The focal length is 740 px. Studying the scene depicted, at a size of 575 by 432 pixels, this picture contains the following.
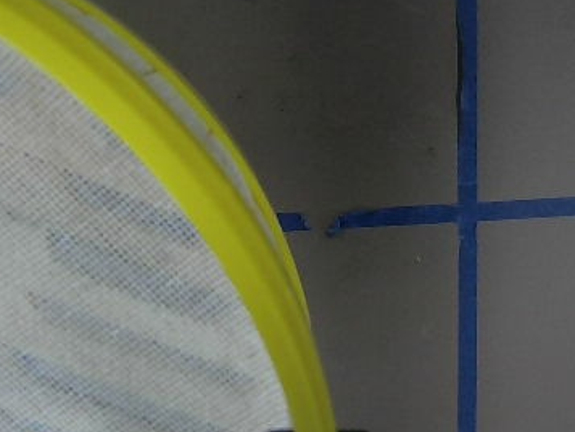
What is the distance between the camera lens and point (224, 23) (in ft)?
1.19

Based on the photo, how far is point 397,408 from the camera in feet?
1.36

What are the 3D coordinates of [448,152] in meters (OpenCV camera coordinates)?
(0.082, -0.033, 0.381)

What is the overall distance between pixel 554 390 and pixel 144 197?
1.102 feet

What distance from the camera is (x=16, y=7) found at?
10.9cm

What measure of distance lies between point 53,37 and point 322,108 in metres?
0.27

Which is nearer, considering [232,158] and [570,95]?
[232,158]

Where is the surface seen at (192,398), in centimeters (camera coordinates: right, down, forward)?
(-2.0, 3.9, 15.9)

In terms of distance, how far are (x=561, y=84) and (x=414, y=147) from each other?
0.08 m

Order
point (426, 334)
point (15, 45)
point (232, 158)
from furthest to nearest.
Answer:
point (426, 334) > point (232, 158) > point (15, 45)

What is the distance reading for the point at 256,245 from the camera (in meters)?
0.12

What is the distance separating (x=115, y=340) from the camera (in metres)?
0.16

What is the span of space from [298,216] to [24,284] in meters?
0.24

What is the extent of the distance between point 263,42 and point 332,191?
3.27 inches

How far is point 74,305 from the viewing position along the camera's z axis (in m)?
0.15

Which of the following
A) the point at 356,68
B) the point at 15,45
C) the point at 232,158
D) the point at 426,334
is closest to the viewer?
the point at 15,45

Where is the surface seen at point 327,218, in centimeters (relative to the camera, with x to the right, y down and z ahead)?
(2.1, 0.1, 38.8)

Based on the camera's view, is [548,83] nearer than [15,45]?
No

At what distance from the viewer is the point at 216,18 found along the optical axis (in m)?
0.36

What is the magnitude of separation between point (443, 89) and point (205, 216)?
0.920ft

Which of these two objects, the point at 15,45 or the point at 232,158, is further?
the point at 232,158

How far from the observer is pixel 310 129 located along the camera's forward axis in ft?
1.24

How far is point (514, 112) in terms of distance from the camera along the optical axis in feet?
1.24
